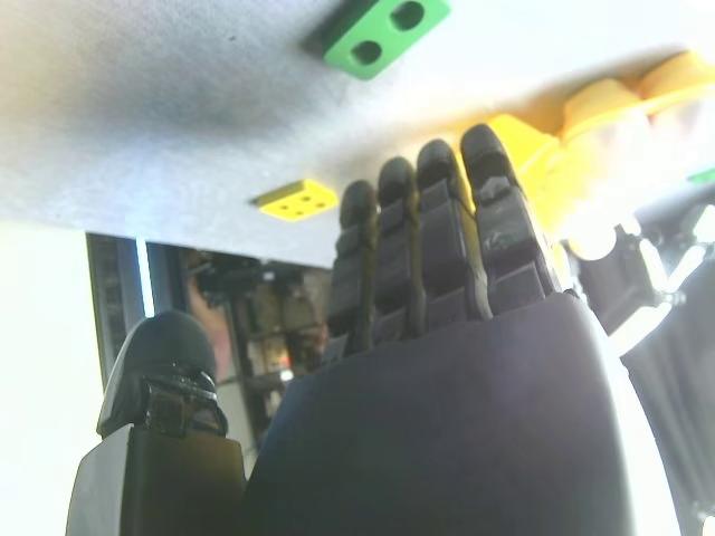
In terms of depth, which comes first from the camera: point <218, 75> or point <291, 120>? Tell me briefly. For point <218, 75> versus point <291, 120>, closer to the camera is point <218, 75>.
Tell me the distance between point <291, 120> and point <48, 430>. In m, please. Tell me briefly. Point <291, 120> and point <48, 430> are 0.374 m apart.
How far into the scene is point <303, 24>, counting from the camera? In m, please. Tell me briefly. From the viewpoint of this photo, point <303, 24> is 0.123 m away.
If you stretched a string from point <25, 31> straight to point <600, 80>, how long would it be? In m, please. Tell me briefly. From point <25, 31> to point <600, 80> it is 0.247 m.
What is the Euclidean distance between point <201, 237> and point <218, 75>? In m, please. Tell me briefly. The distance separating point <201, 237> and point <218, 75> is roughly 0.172 m.
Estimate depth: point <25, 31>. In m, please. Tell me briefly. The range from the camera to point <25, 31> is 0.101 m.
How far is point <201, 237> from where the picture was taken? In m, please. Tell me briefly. The distance between the lens and point <201, 237> is 0.284 m.
